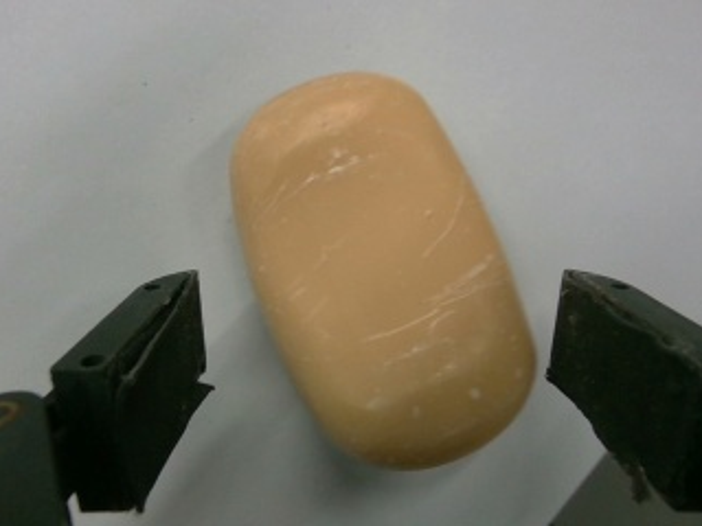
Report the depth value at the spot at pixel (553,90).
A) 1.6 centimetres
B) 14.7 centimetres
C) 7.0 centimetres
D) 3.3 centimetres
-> B
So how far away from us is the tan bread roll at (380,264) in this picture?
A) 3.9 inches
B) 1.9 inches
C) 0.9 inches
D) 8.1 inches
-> A
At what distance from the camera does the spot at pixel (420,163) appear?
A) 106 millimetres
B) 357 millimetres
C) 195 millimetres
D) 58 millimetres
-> A
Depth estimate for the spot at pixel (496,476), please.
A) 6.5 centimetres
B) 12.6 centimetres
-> B
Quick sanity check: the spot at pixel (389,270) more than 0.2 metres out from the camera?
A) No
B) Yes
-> A
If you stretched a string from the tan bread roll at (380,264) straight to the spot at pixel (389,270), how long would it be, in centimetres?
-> 0.2 centimetres
